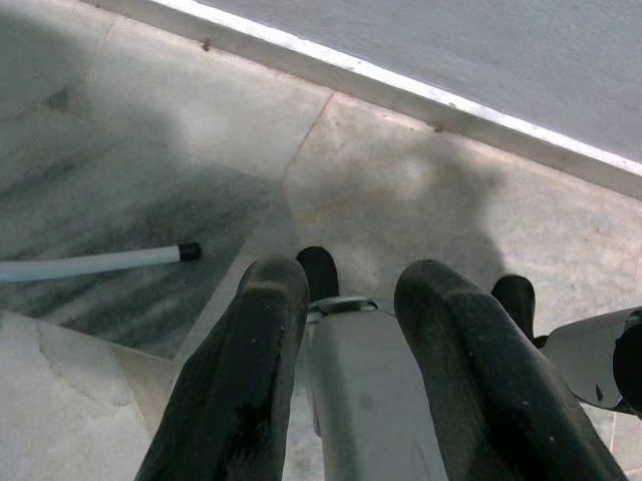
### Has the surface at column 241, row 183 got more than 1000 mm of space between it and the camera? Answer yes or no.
No

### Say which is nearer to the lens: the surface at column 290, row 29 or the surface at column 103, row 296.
The surface at column 290, row 29

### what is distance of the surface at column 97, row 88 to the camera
626 mm

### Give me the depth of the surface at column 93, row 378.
632 mm

